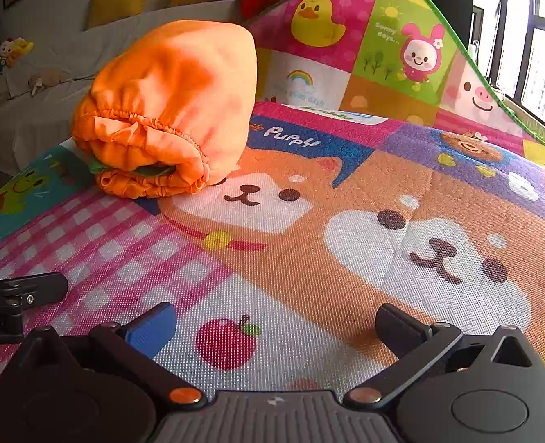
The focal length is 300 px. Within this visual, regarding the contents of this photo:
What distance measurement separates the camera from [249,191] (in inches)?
9.53

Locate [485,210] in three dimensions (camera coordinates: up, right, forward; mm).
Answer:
(12, 182, 215)

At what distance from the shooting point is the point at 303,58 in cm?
56.9

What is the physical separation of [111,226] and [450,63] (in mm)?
655

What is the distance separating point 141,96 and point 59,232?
12.9 cm

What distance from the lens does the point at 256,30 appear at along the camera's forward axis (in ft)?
2.10

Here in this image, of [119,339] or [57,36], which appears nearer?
[119,339]

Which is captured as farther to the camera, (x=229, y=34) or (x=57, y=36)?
(x=57, y=36)

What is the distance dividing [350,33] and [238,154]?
0.45 m

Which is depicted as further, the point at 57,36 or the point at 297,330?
the point at 57,36

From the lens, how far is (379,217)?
0.703ft

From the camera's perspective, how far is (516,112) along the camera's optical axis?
2159 mm

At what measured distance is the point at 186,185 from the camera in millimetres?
222

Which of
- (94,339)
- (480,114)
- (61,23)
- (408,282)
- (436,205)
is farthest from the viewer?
(61,23)

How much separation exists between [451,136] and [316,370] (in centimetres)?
32.9

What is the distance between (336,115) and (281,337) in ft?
1.00

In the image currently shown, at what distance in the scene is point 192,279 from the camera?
0.17 meters

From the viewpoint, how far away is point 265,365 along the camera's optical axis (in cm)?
13.3

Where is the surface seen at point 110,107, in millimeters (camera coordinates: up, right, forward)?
(86, -119, 192)

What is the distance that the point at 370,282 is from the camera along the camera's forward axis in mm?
170

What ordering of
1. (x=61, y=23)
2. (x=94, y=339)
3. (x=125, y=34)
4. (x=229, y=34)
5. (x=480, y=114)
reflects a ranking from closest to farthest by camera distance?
(x=94, y=339), (x=229, y=34), (x=480, y=114), (x=125, y=34), (x=61, y=23)

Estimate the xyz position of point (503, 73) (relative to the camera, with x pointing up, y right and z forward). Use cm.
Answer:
(172.0, 262.2, 242.9)

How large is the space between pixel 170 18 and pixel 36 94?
2.691 ft
